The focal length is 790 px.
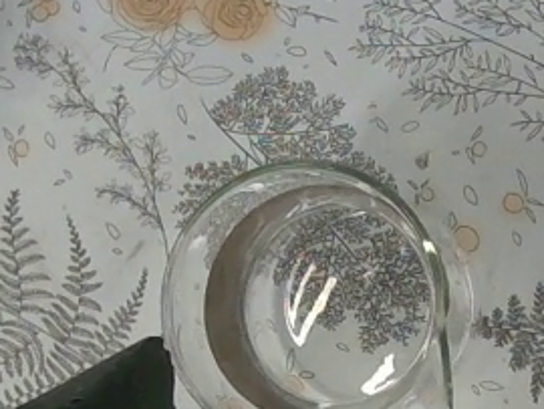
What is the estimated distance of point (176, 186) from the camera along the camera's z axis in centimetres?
35.3

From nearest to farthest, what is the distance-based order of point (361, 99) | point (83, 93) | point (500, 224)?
1. point (500, 224)
2. point (361, 99)
3. point (83, 93)

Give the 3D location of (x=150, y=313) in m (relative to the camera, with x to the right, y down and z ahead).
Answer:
(-0.052, 0.047, 0.349)

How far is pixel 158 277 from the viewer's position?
1.148 feet

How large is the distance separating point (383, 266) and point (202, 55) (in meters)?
0.123

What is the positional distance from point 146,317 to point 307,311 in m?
0.071

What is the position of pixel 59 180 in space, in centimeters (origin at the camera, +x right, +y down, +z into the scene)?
(-9.3, -1.0, 36.8)

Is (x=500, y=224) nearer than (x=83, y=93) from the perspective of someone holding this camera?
Yes

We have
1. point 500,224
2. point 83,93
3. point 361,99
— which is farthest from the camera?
point 83,93

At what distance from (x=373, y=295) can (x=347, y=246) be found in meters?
0.023

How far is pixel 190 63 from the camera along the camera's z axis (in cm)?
35.9

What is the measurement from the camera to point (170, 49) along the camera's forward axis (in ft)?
1.190

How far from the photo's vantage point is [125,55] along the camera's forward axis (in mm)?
368

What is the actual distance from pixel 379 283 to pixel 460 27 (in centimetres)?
11.3

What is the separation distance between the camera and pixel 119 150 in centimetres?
36.3

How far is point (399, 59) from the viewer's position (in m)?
0.334

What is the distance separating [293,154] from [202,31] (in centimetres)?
7.0

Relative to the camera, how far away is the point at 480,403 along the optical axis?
30.6 cm

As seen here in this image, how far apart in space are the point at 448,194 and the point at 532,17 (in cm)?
8.2

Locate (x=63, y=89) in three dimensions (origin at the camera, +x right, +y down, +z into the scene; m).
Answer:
(-0.092, -0.051, 0.374)

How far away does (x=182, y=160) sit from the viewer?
35.4cm
